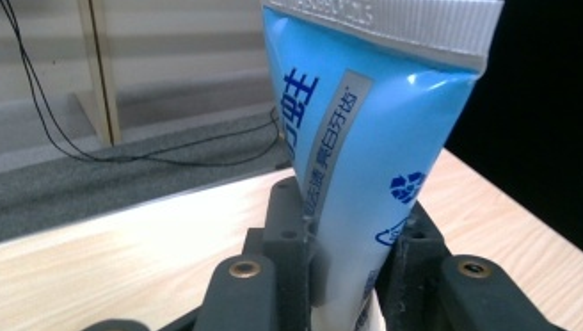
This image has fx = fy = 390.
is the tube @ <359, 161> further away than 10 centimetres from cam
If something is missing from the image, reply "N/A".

no

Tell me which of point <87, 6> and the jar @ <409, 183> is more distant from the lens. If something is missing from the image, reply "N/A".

N/A

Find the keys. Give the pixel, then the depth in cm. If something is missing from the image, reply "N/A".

N/A

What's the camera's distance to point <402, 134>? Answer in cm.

roughly 6.7 centimetres

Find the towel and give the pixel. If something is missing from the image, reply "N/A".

N/A

